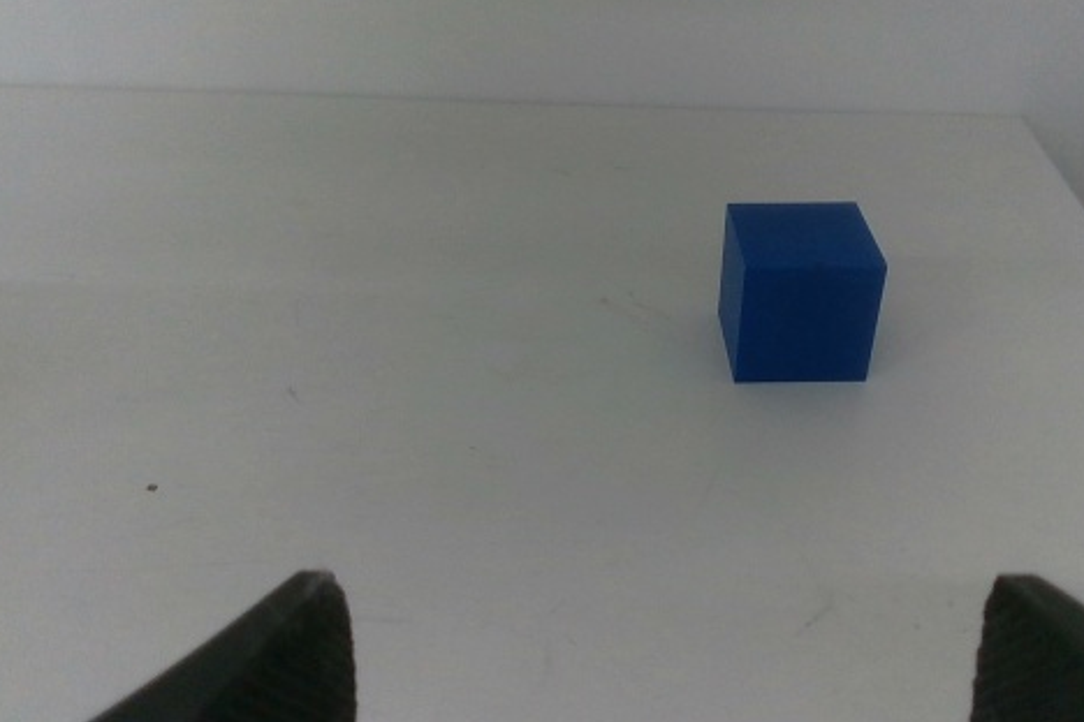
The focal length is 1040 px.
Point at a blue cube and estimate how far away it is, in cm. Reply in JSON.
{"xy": [802, 290], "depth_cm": 37.6}
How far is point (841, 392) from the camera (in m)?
0.40
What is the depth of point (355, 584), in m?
0.31
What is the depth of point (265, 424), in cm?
37.5
